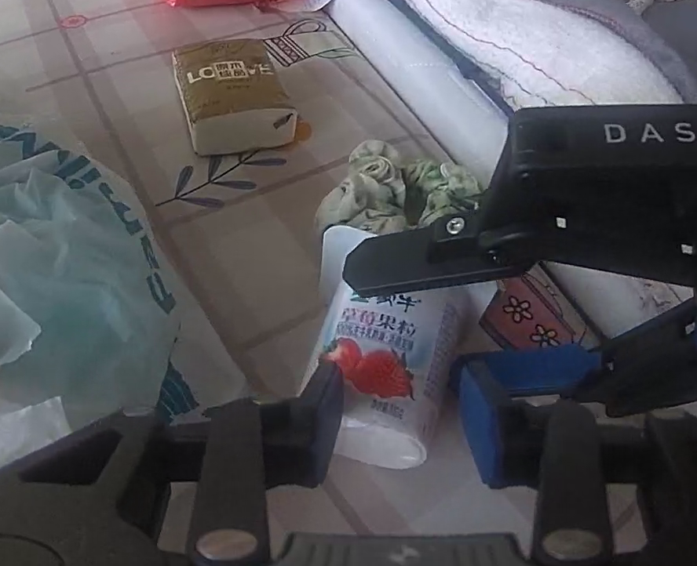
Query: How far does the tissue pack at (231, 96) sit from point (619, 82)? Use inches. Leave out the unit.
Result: 8.1
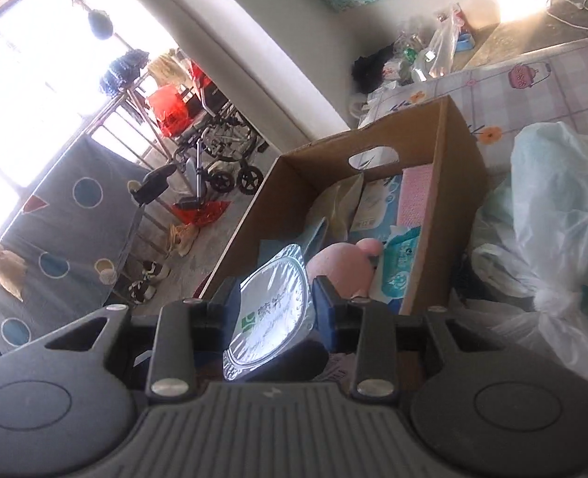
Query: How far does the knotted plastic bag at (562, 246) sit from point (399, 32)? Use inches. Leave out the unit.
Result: 73.4
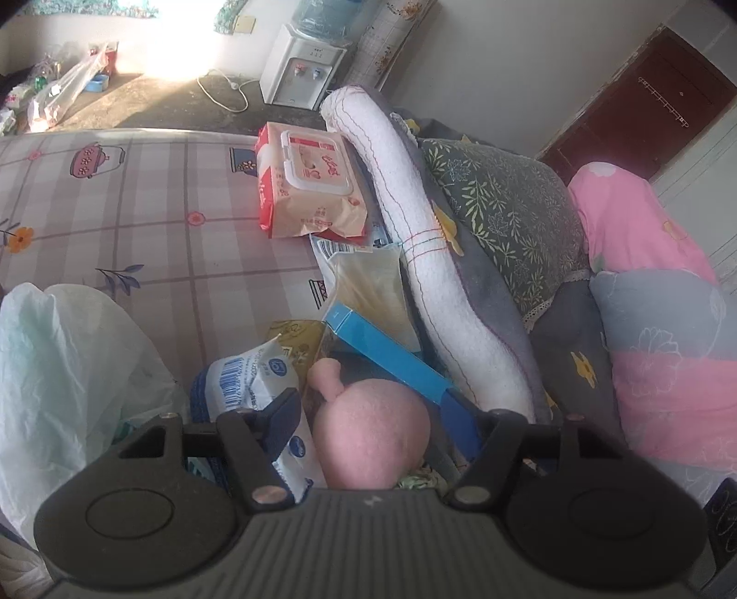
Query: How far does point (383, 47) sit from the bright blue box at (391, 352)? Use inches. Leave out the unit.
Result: 62.7
